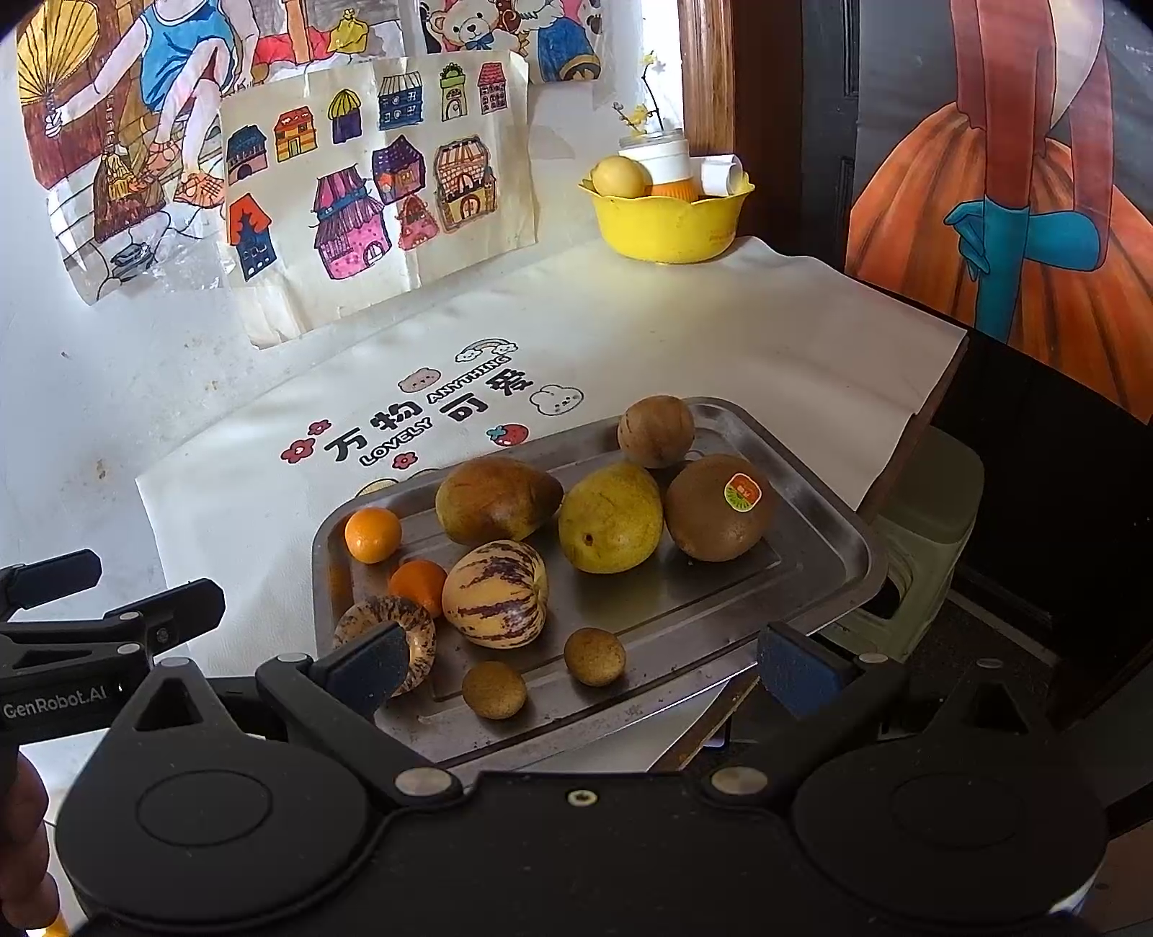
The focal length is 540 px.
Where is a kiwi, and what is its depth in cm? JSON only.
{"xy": [714, 515], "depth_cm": 26.6}
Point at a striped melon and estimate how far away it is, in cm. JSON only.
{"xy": [494, 600], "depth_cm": 23.9}
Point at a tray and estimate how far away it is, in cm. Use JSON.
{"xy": [686, 619], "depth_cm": 27.0}
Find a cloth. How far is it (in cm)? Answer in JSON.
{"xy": [582, 333], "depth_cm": 49.8}
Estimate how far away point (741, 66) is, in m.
0.512
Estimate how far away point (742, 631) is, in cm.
25.9
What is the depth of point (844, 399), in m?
0.390
